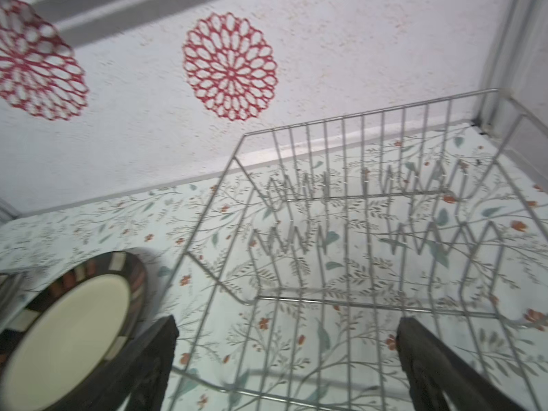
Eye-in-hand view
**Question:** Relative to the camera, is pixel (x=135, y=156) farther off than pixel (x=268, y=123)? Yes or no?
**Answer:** Yes.

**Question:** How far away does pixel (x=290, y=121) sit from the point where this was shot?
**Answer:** 47.6 cm.

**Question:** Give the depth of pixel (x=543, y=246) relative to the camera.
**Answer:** 23.1 cm.

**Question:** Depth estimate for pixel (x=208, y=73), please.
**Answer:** 42.9 cm.

